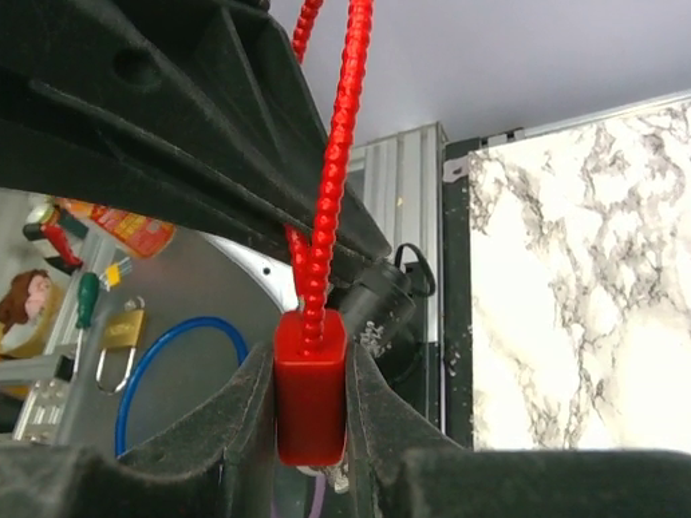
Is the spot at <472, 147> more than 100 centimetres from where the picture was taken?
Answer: nope
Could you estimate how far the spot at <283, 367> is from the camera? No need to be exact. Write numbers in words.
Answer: twelve centimetres
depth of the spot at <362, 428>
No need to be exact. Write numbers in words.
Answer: eight centimetres
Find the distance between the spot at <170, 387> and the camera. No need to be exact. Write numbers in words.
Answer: sixty-one centimetres
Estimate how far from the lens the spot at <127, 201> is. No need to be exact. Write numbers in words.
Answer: thirteen centimetres
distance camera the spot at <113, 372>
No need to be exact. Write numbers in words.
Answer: sixty-six centimetres
